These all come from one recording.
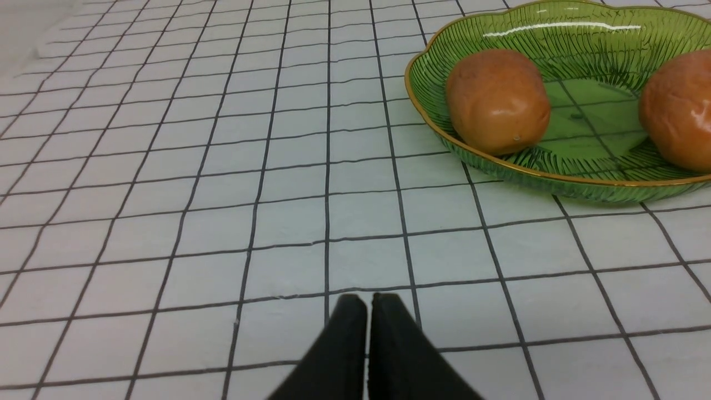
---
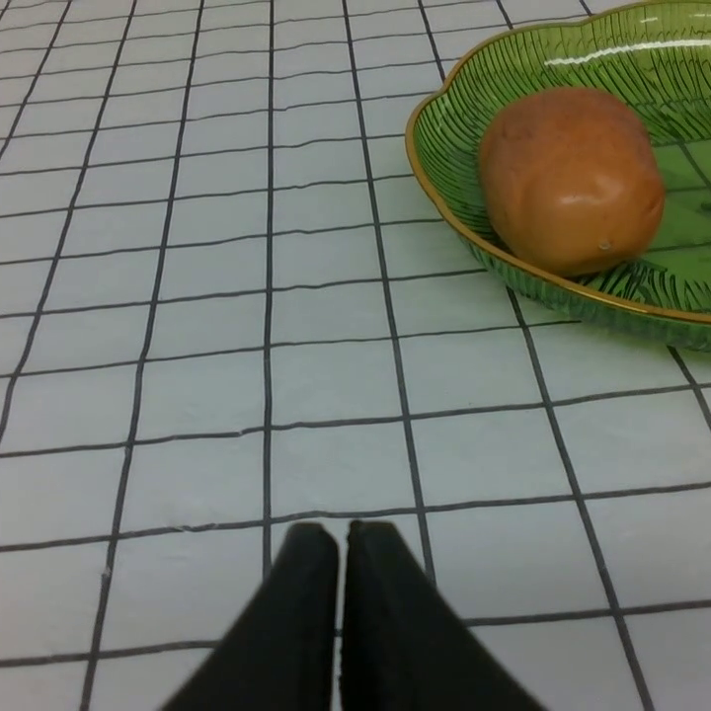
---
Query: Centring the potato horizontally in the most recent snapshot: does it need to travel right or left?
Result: left
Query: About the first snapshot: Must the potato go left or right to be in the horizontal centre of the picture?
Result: left
